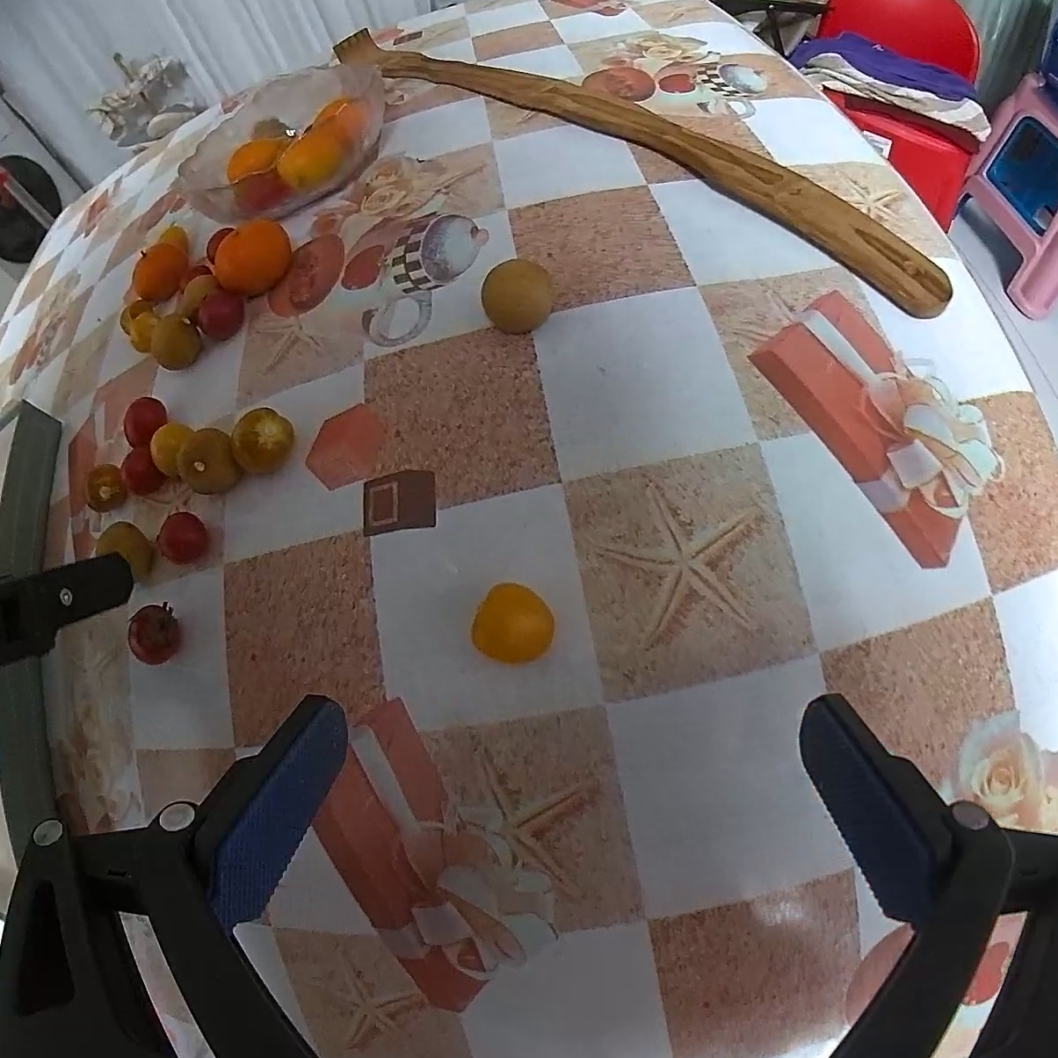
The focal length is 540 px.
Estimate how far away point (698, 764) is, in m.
0.14
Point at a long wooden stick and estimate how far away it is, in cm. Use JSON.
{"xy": [742, 174], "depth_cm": 17.9}
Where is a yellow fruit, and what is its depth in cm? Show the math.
Position in the image: (513, 626)
Edges: (476, 613), (553, 635)
Size in the image = sqrt((553 - 476)^2 + (635 - 613)^2) = 80 px
True size ≈ 2.1 cm
Distance = focal length * true size / size in the image = 540 * 2.1 / 80 = 14.2 cm
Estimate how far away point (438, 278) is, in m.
0.19
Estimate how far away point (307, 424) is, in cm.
18.1
